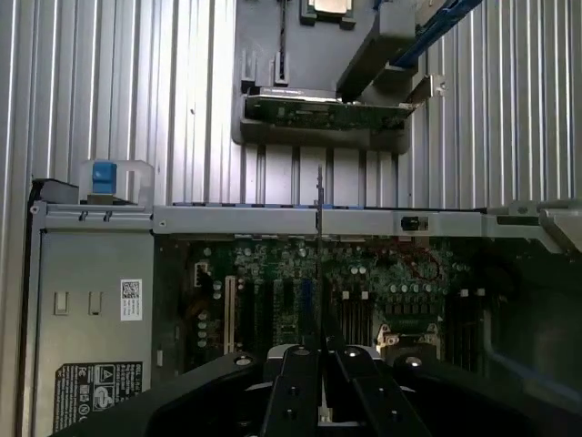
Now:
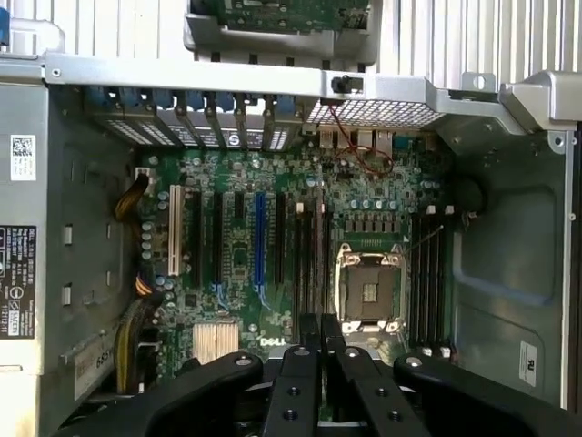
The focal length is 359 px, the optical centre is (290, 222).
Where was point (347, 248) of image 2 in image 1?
[387, 329]
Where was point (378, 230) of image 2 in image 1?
[415, 312]
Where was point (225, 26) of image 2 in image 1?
[273, 124]
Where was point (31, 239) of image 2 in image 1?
[137, 374]
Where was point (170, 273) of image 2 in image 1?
hidden
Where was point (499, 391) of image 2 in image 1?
on the gripper
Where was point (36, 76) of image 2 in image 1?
[146, 228]
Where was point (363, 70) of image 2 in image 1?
[396, 158]
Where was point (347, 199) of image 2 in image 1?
[386, 283]
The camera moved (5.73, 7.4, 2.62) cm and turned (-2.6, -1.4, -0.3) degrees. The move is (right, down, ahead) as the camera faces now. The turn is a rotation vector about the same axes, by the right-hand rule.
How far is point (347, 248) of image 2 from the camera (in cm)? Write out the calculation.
Same point in image 1: (387, 329)
Lens distortion: small
With the camera's turn undone = (387, 329) rotated by (2.6, 1.4, 0.3) degrees = (395, 313)
Disparity in y = 313 - 248 = 65 px
Pixels from centre = 313 - 222 = 91 px
Depth = (focal length * move down - pixels from centre * move ahead) / disparity = (359 * 7.4 - 91 * 2.62) / 65 = (2656.6 - 238.42) / 65 = 2418.18 / 65 = 37.2 cm
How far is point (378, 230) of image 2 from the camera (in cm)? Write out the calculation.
Same point in image 1: (415, 312)
Lens distortion: small
With the camera's turn undone = (415, 312) rotated by (2.6, 1.4, 0.3) degrees = (423, 296)
Disparity in y = 296 - 230 = 66 px
Pixels from centre = 296 - 222 = 74 px
Depth = (focal length * move down - pixels from centre * move ahead) / disparity = (359 * 7.4 - 74 * 2.62) / 66 = (2656.6 - 193.88) / 66 = 2462.72 / 66 = 37.3 cm
